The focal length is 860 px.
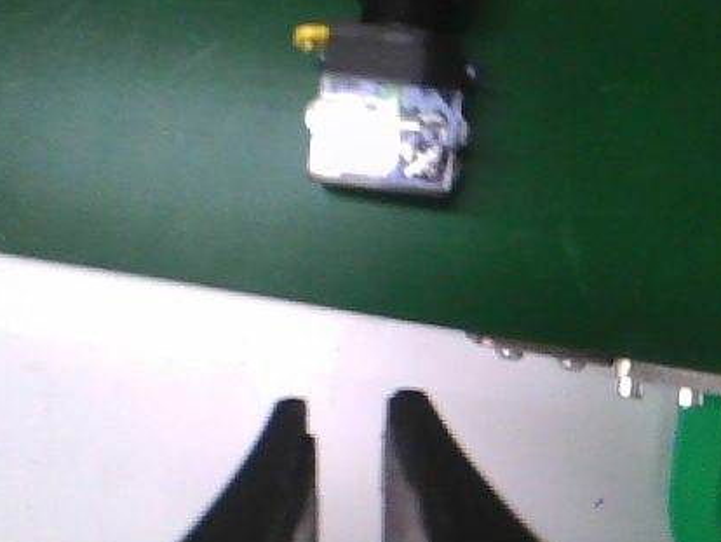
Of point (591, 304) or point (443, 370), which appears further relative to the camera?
point (443, 370)

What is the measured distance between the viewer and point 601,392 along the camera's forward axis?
0.28 metres

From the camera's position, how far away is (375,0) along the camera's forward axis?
0.20 m

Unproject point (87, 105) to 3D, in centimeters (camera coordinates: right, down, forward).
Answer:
(-7.2, -4.3, 22.3)

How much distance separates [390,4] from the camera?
0.20 meters

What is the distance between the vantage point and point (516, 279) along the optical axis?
0.22 m

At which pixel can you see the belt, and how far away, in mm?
(58, 39), 224 mm

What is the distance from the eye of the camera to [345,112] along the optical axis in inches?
7.90

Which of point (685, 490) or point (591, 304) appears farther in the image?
point (685, 490)

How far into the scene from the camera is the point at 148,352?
28.9cm

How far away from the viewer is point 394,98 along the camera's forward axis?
0.20 m

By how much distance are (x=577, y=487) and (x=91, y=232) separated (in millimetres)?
171

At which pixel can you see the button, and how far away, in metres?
(397, 56), 0.199 metres

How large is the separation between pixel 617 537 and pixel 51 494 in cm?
18.4

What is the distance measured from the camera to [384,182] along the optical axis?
20.3 centimetres

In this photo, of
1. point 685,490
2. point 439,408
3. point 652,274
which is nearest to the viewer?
point 652,274

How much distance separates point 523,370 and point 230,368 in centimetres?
9.7

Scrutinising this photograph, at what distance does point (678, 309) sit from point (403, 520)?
14.0 cm

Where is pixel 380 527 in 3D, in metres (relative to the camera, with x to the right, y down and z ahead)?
(0.006, 0.084, 0.287)
